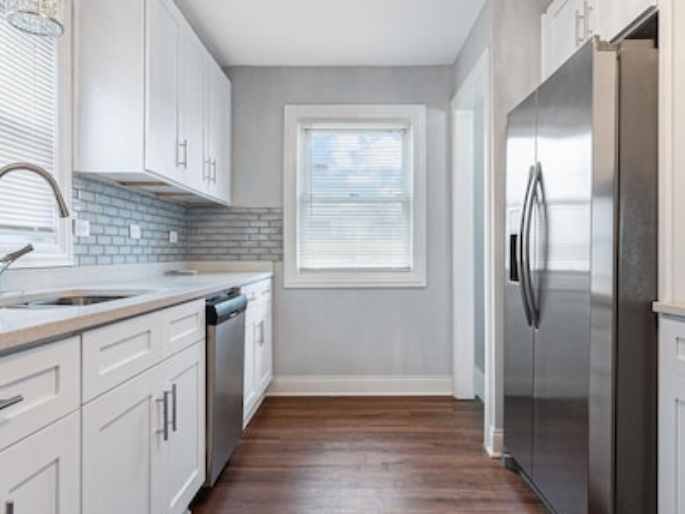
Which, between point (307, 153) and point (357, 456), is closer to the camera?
point (357, 456)

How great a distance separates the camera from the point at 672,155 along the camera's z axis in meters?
1.78

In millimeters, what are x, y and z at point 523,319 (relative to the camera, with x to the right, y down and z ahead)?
(809, 280, 2461)

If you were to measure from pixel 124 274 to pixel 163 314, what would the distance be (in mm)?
1408

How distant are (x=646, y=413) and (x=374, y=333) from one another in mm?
2611

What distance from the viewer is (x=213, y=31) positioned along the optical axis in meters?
3.69

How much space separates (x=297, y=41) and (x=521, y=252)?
7.55 ft

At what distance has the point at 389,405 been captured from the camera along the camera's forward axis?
3.98 metres

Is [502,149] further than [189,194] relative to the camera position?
No

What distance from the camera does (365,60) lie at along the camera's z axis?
4.18 metres

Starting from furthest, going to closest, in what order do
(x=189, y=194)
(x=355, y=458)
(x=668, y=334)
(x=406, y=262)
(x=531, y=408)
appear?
1. (x=406, y=262)
2. (x=189, y=194)
3. (x=355, y=458)
4. (x=531, y=408)
5. (x=668, y=334)

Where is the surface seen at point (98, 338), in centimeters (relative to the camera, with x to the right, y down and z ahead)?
(-60, 20, 141)

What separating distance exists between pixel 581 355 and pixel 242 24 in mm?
2855

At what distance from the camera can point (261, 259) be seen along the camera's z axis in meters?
4.34

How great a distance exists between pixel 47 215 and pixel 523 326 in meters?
2.15

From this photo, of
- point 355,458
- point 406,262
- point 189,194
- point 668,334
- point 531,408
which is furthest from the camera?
point 406,262

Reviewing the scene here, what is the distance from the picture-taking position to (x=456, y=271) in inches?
164

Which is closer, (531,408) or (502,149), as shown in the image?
(531,408)

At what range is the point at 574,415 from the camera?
197 centimetres

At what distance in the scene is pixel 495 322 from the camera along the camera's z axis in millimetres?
3025

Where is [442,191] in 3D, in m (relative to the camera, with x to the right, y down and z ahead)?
(0.77, -0.50, 4.25)

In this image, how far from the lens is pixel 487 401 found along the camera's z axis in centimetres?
310

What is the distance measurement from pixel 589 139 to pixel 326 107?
8.96 ft
